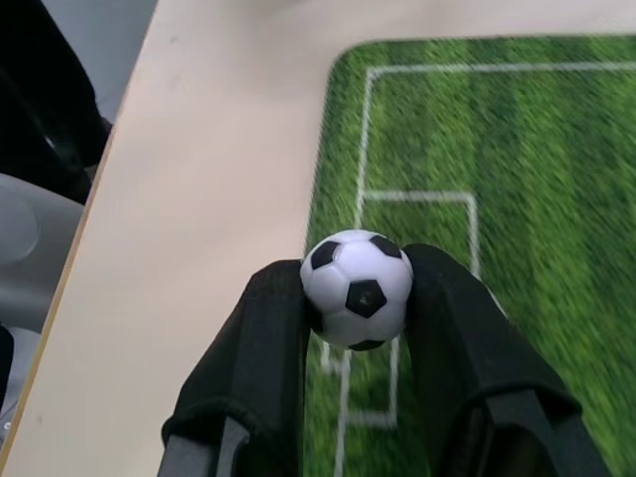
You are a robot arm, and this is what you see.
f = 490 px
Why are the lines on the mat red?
The lines on the mat are white, not red.
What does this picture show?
A dark two-fingered gripper holds a small black and white soccer ball above a table with a green mat marked like a soccer field.
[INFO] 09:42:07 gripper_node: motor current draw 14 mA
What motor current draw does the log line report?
14 mA
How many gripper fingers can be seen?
Two gripper fingers can be seen.
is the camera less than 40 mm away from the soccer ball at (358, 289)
no
